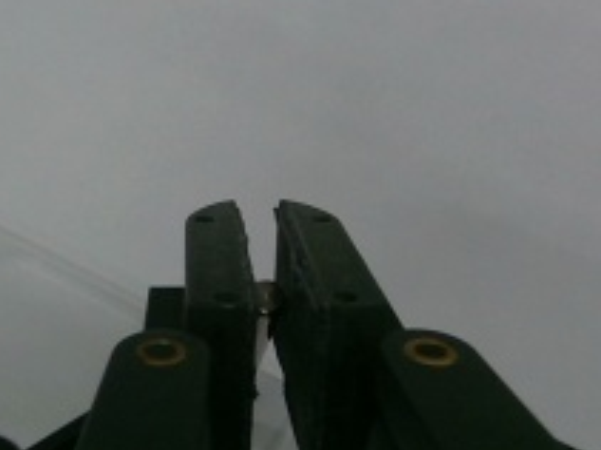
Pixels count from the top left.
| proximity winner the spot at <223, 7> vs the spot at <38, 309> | The spot at <38, 309> |
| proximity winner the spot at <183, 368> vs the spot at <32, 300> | The spot at <183, 368> |
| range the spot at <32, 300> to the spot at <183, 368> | 10.5 cm |
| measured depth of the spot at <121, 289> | 15.8 cm |
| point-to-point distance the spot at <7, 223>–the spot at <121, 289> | 3.8 cm |
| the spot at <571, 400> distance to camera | 16.1 cm |
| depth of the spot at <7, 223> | 16.1 cm |
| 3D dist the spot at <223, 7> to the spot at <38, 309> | 11.0 cm |
